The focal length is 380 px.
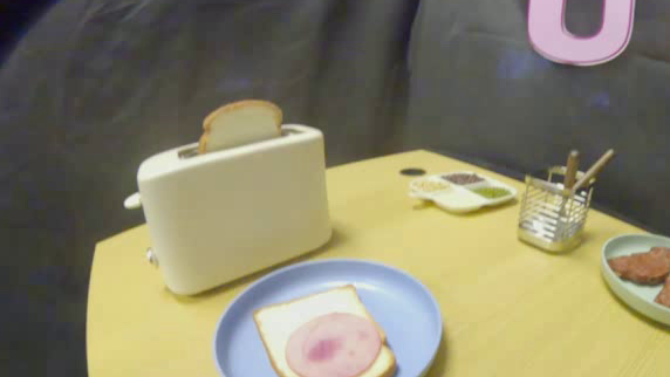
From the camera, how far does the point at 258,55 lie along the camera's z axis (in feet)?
2.937

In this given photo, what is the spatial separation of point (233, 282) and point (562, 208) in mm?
422

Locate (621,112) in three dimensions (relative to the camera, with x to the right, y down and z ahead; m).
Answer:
(0.494, -0.200, 0.565)

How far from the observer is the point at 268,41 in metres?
0.893

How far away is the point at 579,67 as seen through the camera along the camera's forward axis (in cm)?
62.7

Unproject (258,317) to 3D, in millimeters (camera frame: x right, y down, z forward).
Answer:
(-79, 129, 342)

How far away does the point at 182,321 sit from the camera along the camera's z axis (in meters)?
0.394

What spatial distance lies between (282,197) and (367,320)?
19.5 centimetres

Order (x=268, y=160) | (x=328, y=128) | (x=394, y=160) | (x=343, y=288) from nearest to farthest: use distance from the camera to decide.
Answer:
(x=343, y=288) → (x=268, y=160) → (x=394, y=160) → (x=328, y=128)

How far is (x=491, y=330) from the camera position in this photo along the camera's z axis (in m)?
0.318

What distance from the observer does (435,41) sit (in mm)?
945

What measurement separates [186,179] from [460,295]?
0.327 meters

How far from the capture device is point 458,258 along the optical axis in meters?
0.455

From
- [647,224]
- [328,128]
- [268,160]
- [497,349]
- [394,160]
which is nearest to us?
[497,349]

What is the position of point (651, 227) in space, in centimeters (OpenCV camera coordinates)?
(57.7, 5.3, 53.5)

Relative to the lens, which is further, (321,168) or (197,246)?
(321,168)

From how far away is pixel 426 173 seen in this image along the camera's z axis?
0.798 m

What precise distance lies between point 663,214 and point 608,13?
18.87 inches

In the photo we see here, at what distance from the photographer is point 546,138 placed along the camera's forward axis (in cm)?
72.9

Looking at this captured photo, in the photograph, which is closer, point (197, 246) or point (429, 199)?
point (197, 246)

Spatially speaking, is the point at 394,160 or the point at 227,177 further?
the point at 394,160

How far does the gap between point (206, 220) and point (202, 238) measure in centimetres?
2.2

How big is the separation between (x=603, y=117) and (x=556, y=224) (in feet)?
1.161
